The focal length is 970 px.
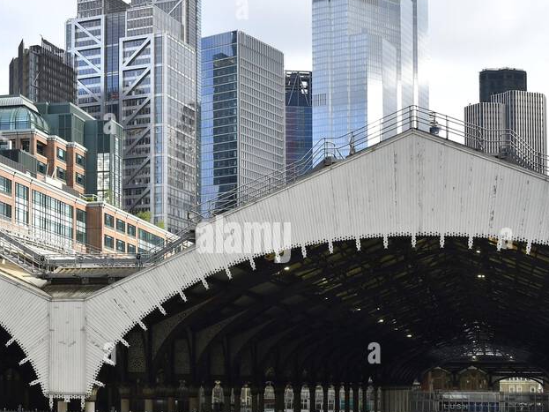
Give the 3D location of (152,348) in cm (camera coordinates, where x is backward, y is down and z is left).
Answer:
(-4499, 665, 571)

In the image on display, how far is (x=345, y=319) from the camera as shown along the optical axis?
61524 millimetres

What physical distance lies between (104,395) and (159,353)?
7.44 metres

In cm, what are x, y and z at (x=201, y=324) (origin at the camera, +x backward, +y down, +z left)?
(-4741, 581, 361)

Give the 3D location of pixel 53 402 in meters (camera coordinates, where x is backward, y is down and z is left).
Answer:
(-35.67, 7.35, 8.29)

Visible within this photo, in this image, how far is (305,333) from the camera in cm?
6305

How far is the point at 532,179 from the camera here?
108 ft

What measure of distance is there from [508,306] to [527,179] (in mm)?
30522

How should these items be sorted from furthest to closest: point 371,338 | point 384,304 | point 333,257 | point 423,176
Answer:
point 371,338 → point 384,304 → point 333,257 → point 423,176

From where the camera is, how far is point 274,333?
5802 centimetres

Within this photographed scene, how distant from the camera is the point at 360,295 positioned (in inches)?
2088

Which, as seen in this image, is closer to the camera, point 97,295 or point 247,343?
point 97,295

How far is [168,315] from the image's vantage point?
3826cm

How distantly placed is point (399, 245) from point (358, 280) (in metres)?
10.4

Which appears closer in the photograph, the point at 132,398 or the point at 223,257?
the point at 223,257

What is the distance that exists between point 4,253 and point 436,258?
19838 millimetres

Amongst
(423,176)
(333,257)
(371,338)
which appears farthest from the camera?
(371,338)

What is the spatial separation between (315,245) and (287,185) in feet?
8.11

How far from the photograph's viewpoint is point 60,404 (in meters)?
35.3

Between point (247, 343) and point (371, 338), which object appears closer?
point (247, 343)

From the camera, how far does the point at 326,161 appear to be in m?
35.2

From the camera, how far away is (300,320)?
186ft

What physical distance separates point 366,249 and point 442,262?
8183 millimetres
